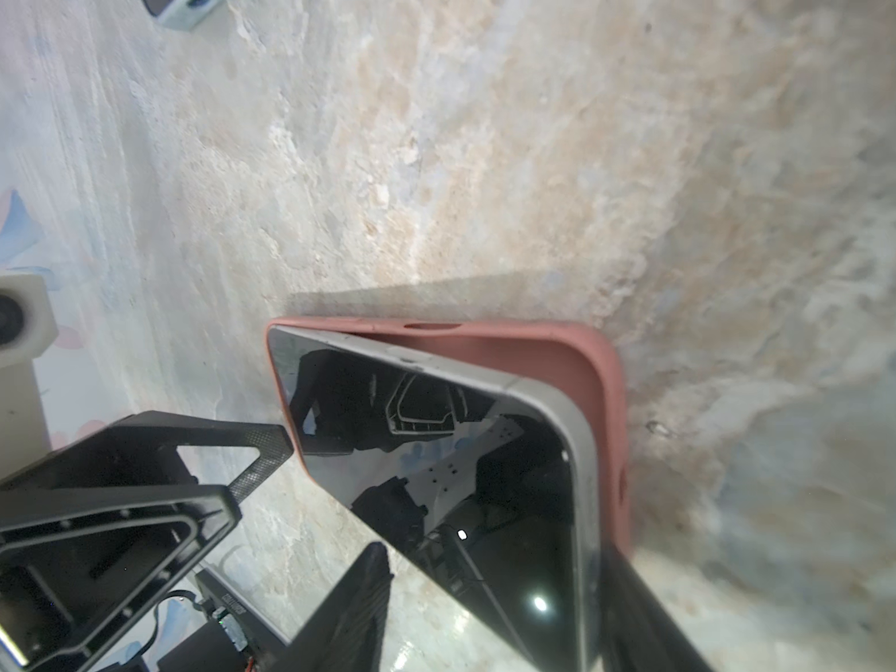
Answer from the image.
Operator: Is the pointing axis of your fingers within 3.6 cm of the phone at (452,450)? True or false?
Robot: True.
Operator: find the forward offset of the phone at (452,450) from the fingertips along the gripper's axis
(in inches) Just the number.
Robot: 0.7
